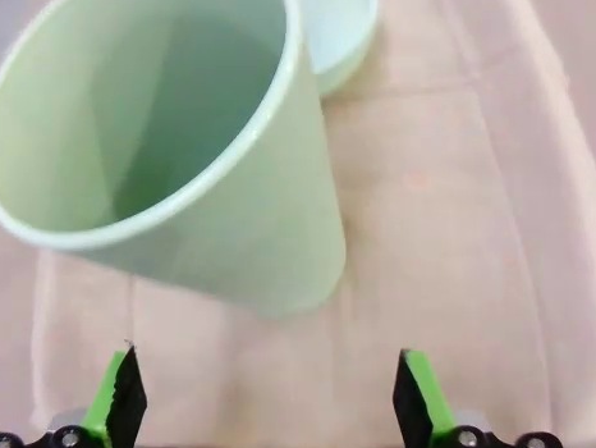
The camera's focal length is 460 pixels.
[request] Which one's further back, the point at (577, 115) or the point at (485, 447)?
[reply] point at (577, 115)
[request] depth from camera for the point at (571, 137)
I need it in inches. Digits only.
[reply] 8.7
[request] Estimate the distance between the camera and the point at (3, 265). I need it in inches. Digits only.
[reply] 11.3
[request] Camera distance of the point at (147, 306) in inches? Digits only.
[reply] 9.7
